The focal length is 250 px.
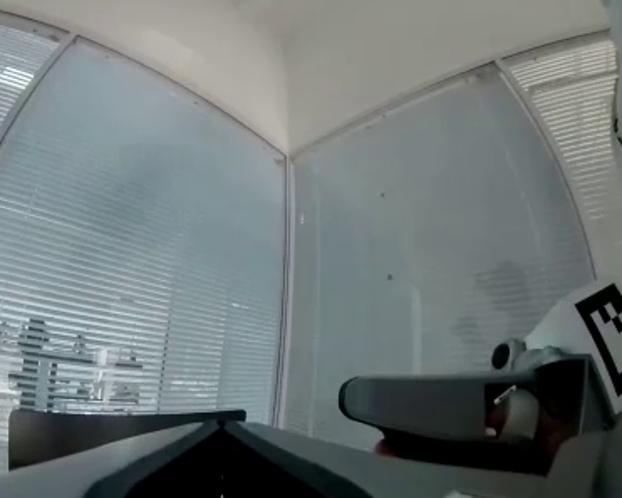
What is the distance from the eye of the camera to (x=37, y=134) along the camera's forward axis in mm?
449

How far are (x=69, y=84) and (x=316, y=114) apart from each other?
1.272 m

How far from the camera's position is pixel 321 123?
1487 mm

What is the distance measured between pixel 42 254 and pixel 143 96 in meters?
0.725

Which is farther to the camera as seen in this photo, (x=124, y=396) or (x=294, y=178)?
(x=294, y=178)

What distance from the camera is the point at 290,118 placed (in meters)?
1.661

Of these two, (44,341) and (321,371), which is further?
(321,371)

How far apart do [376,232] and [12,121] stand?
4.328ft

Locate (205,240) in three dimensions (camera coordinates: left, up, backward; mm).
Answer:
(382, 41, -885)

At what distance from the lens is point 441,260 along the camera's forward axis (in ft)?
2.994

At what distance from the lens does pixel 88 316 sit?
0.476 meters

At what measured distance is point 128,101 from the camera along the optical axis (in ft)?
2.421

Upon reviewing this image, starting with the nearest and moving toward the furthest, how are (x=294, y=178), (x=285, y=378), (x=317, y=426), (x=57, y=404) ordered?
(x=57, y=404) → (x=317, y=426) → (x=285, y=378) → (x=294, y=178)

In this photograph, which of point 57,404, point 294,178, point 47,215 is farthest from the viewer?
point 294,178

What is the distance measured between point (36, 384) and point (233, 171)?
3.576ft

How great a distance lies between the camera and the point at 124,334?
0.550 m

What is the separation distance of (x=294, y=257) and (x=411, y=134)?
772mm

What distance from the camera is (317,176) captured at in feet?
4.504

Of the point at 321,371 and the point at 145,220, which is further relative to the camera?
the point at 321,371

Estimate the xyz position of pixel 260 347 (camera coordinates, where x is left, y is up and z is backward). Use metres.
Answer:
(0.197, -0.415, -1.001)

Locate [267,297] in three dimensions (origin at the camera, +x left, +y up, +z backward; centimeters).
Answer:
(18.7, -21.3, -110.4)

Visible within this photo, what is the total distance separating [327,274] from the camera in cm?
115.0

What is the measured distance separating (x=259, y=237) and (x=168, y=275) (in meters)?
0.496
